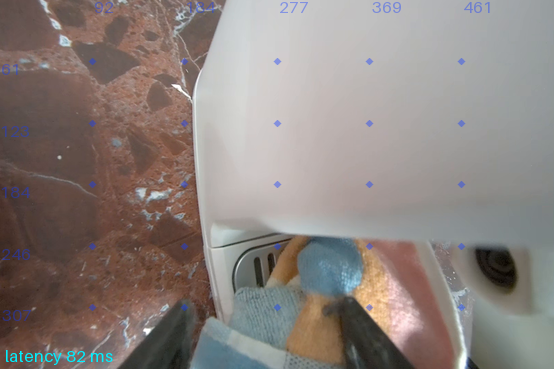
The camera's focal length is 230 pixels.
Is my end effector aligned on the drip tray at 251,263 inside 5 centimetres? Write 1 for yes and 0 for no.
1
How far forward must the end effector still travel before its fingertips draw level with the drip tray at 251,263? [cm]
Approximately 5.1 centimetres.
